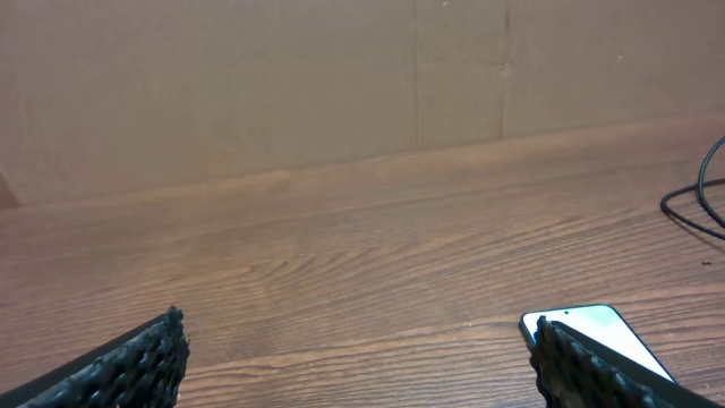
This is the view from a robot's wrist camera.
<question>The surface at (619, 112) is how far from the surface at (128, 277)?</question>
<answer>Around 801 mm.</answer>
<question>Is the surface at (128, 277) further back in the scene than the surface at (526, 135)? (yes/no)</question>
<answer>No.</answer>
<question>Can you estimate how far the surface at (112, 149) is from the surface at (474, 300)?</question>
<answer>They're about 580 mm apart.</answer>
